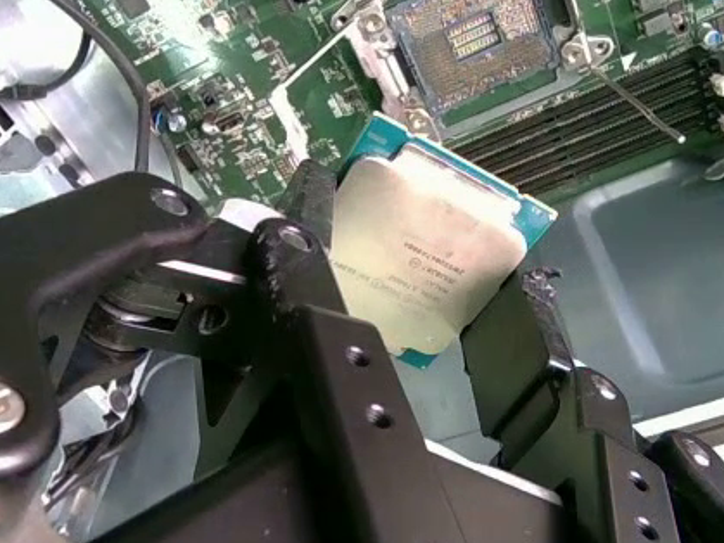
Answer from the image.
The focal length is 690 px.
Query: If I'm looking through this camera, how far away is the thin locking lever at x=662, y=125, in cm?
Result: The camera is 30.1 cm from the thin locking lever at x=662, y=125.
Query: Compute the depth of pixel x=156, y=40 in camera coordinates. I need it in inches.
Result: About 11.5 in from the camera.
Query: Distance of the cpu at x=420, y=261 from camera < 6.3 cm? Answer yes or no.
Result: No
